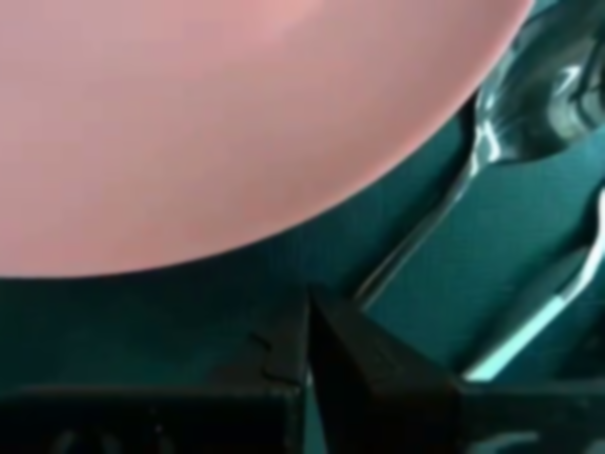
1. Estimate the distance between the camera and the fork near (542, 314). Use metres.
0.140 m
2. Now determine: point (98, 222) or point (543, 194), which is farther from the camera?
point (543, 194)
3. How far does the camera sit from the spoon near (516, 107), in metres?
0.131 m
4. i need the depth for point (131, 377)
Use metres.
0.106 m
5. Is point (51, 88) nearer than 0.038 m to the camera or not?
nope
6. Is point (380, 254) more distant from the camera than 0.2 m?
nope
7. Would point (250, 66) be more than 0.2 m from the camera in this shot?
nope
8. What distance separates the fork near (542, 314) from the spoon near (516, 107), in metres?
0.067 m
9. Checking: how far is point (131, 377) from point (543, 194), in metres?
0.136 m
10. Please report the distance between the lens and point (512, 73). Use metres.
0.129 m
